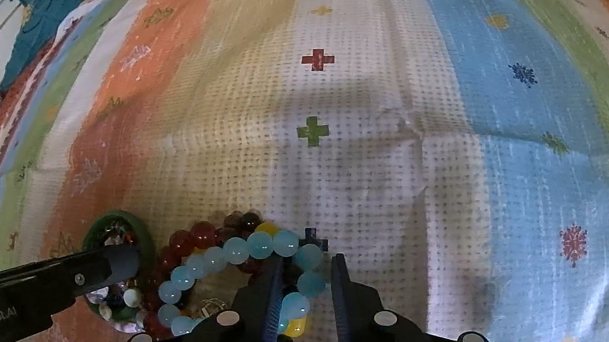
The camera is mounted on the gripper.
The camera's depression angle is 62 degrees.
